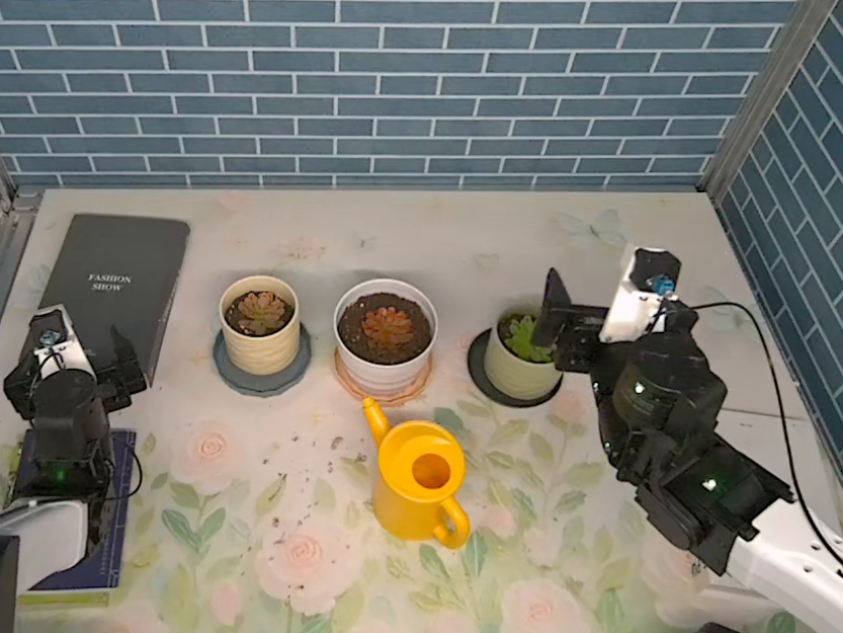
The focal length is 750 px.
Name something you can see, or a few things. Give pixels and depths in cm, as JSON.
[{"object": "yellow watering can", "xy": [421, 463], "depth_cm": 81.2}, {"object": "white plant pot", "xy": [386, 326], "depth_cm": 93.6}, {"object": "pink-green succulent", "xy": [254, 312], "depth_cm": 96.8}, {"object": "grey-blue saucer", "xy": [258, 385], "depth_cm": 99.1}, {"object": "red succulent", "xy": [390, 327], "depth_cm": 93.5}, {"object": "dark green saucer", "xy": [475, 357], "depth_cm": 102.2}]
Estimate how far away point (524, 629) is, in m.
0.814
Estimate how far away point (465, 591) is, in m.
0.835
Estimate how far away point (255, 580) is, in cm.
84.2
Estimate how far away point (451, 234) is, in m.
1.185
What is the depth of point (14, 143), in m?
1.198
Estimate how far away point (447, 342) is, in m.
1.040
